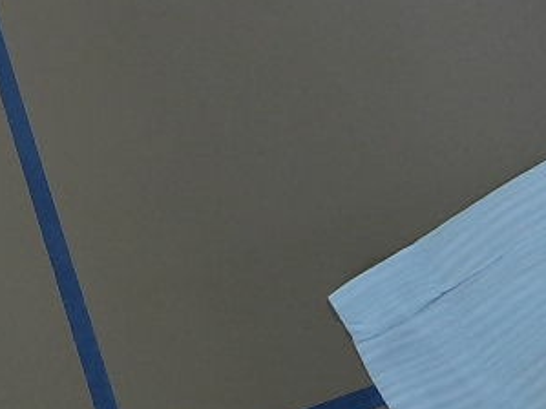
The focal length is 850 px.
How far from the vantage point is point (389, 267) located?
1.351 ft

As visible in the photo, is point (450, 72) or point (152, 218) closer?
point (152, 218)

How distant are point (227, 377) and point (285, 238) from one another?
7.1cm

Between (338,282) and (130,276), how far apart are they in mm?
99

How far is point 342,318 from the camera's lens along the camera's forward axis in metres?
0.41

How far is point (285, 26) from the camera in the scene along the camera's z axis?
0.44m

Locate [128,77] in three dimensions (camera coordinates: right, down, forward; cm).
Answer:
(-7.4, -6.5, 42.8)

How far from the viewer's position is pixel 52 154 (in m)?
0.42

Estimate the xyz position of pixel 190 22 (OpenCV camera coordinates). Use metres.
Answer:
(-0.043, -0.095, 0.438)

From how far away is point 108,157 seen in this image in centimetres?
41.7

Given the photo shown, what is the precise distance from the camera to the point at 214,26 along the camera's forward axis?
438 mm

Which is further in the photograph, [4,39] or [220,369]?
[4,39]

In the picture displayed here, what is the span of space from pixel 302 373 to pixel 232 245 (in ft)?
0.22

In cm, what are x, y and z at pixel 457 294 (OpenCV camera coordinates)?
(8.5, 4.1, 41.3)

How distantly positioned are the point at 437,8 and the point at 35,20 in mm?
210

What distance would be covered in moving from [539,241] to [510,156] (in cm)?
4.4

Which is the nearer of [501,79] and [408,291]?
[408,291]

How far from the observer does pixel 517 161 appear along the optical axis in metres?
0.43

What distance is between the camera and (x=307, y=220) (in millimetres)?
417

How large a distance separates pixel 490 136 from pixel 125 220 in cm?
18.4

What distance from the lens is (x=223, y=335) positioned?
0.40 m
